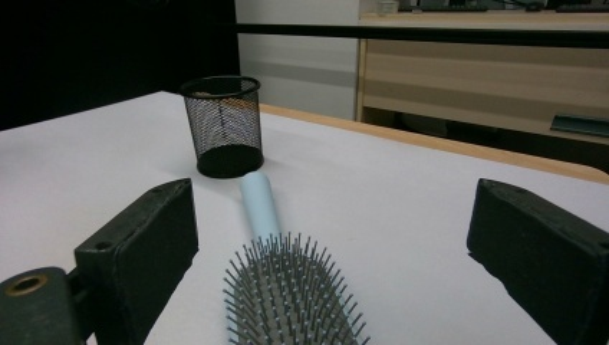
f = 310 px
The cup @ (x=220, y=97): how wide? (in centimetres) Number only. 7
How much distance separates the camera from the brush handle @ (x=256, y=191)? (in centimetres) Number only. 28
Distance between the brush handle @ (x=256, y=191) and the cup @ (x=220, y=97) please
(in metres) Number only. 0.11
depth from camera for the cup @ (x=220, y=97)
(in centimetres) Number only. 31
